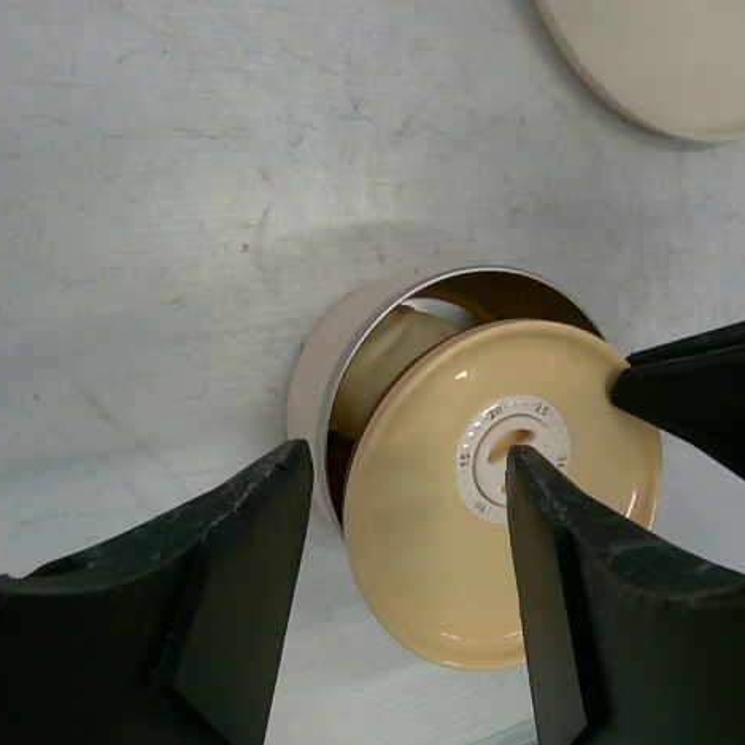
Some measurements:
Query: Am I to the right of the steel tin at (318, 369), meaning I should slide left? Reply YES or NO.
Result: YES
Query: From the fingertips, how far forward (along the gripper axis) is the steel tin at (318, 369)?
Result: Approx. 5.5cm
